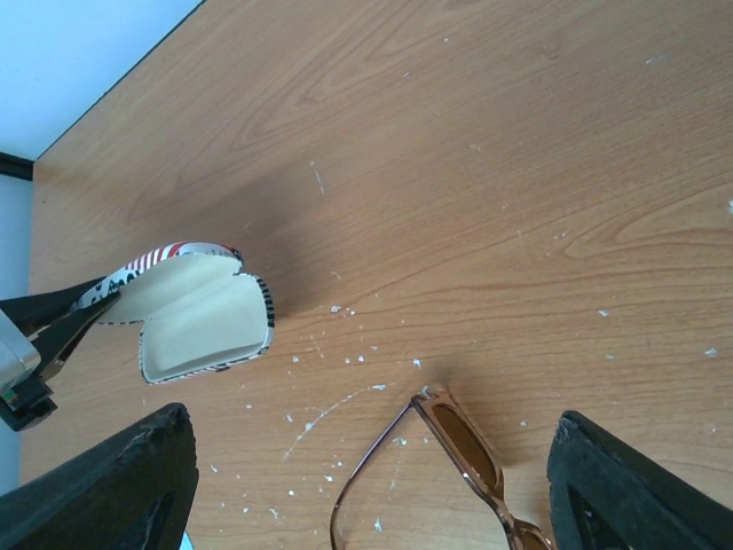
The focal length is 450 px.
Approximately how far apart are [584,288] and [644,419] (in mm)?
71

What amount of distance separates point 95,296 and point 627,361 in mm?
337

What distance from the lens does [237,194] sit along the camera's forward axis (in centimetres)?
42.7

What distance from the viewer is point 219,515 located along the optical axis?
0.387 meters

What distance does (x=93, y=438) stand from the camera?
532 millimetres

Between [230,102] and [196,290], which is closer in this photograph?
[196,290]

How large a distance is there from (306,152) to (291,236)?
7.2 cm

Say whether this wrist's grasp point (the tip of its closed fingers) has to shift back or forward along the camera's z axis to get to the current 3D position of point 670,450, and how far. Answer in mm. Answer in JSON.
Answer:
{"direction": "forward", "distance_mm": 115}

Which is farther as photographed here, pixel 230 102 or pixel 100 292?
pixel 230 102

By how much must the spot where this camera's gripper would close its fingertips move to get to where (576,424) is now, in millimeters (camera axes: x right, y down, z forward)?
(38, -4, -13)

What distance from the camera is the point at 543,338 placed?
250 millimetres

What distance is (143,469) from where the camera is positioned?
0.075 meters

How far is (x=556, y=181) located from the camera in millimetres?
257

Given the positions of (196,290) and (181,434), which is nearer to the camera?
(181,434)

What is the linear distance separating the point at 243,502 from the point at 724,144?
1.333ft

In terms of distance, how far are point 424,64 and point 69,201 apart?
1.948ft

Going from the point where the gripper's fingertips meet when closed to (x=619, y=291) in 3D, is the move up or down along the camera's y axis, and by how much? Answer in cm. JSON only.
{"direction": "up", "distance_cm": 2.3}

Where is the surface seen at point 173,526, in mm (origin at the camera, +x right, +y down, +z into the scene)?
(-37, 48, 85)

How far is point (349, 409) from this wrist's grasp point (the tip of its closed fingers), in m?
0.235

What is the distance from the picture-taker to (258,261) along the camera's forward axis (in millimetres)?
398

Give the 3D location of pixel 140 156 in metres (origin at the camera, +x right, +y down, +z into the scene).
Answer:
(-0.278, -0.143, 0.549)

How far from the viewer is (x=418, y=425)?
0.288m

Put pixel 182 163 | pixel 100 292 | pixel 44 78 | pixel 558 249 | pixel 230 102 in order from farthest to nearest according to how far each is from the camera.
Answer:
pixel 44 78, pixel 182 163, pixel 230 102, pixel 100 292, pixel 558 249

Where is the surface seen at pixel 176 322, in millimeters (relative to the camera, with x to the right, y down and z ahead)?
(-150, 40, 355)

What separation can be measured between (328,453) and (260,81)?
339 millimetres

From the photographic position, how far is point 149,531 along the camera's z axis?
0.079 meters

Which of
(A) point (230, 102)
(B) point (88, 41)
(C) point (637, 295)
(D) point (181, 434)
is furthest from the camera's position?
(B) point (88, 41)
